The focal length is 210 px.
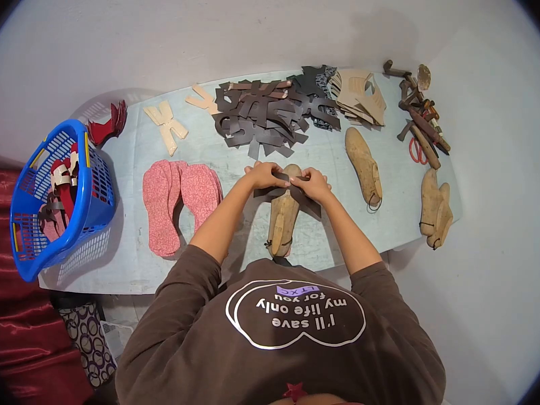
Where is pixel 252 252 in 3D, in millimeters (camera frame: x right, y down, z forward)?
(-49, 138, 561)

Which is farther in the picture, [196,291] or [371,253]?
[371,253]

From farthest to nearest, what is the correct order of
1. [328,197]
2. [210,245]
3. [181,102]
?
[181,102]
[328,197]
[210,245]

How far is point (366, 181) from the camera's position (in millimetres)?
565

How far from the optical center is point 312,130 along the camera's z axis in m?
0.621

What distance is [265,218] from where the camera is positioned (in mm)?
577

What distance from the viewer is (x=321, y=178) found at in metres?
0.513

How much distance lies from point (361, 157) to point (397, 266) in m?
1.026

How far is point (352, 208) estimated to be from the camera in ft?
1.942

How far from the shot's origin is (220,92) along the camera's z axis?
631 millimetres

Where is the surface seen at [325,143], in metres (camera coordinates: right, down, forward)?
(0.175, -0.185, 0.616)

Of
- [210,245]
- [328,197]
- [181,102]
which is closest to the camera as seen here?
[210,245]

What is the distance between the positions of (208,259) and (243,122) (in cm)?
43.3

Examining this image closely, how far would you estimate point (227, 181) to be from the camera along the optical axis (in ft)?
1.938

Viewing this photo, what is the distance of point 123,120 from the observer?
0.580 metres

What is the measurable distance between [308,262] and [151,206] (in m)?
0.456

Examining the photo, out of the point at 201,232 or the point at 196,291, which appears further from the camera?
the point at 201,232

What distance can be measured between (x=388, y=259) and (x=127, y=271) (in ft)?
5.076

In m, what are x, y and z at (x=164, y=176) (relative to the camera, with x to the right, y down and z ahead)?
(-0.291, -0.072, 0.518)

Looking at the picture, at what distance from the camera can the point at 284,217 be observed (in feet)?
1.610

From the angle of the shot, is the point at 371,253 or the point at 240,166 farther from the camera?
the point at 240,166

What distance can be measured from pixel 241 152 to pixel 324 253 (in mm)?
378

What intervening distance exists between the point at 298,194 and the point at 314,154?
157 millimetres
